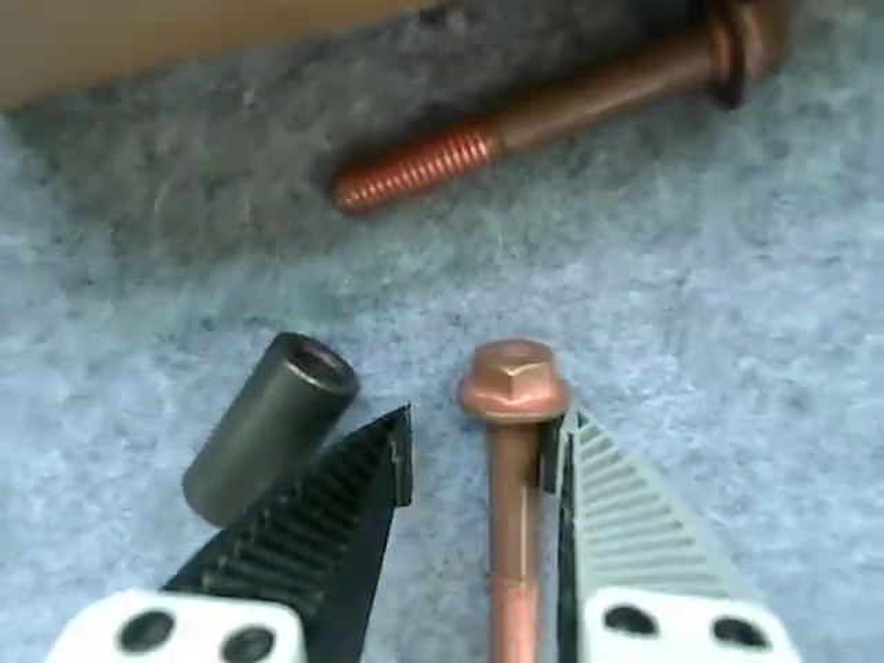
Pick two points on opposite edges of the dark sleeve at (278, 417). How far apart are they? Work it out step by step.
True span ~ 3.8 cm
Opposite edges: (205, 520), (329, 347)
Span in the image = sqrt((329 - 205)**2 + (520 - 347)**2) = 213 px
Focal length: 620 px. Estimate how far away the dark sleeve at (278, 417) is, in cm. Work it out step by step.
Depth = focal length * true span / span in the image = 620 * 3.8 / 213 = 11.1 cm
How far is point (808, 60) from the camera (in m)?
0.10
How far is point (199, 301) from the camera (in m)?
0.12
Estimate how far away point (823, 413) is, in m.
0.12
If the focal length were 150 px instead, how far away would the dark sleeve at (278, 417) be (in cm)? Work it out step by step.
Depth = focal length * true span / span in the image = 150 * 3.8 / 213 = 2.7 cm
